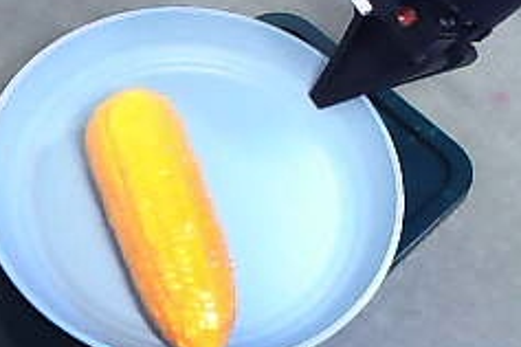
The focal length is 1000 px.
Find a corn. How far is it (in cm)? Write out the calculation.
Position in the image: (161, 211)
Endpoints: (119, 244), (214, 210)
Size in pixels = √((214 - 119)² + (244 - 210)²) = 101 px
Actual size ≈ 4.7 cm
Depth = focal length · actual size / size in pixels = 1000 · 4.7 / 101 = 46.5 cm
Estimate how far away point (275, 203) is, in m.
0.525
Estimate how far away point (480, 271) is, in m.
0.535
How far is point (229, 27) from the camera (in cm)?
56.9
